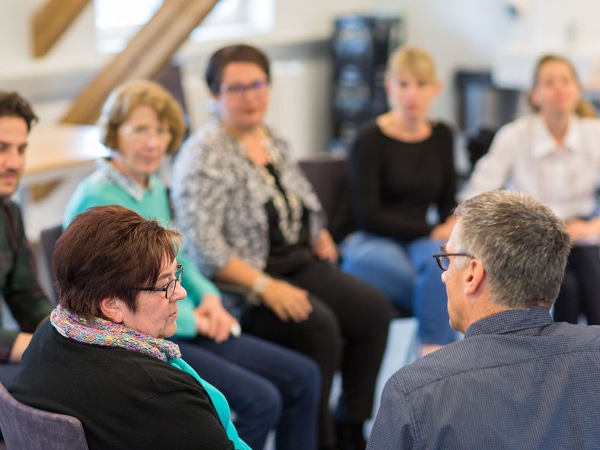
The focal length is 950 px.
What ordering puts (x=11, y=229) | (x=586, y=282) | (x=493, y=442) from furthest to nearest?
(x=586, y=282), (x=11, y=229), (x=493, y=442)

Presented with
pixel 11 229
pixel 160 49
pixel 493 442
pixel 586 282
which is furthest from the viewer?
pixel 160 49

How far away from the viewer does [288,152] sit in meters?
3.17

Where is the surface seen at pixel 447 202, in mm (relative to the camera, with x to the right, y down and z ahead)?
(553, -83, 3586)

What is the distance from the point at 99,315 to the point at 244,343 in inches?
41.4

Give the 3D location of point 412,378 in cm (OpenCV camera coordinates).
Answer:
(17, 24, 146)

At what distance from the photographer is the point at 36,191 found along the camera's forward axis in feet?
16.0

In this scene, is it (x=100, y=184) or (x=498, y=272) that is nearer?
(x=498, y=272)

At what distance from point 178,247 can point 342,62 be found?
537 cm

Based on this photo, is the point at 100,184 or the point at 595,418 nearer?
the point at 595,418

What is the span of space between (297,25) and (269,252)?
4.17m

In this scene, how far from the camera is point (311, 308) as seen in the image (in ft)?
9.18

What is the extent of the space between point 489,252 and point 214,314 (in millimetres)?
1223

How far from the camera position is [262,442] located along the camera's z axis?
8.23ft

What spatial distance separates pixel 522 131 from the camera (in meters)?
3.59

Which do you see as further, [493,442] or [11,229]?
[11,229]

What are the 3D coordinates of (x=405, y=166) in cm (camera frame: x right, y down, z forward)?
(38, -21, 347)

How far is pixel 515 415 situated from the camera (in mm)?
1437

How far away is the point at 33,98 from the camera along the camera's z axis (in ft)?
16.1

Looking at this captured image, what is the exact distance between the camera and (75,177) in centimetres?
523

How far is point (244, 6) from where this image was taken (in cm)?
670

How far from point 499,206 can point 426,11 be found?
5.77 metres

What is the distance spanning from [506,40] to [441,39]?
0.52 meters
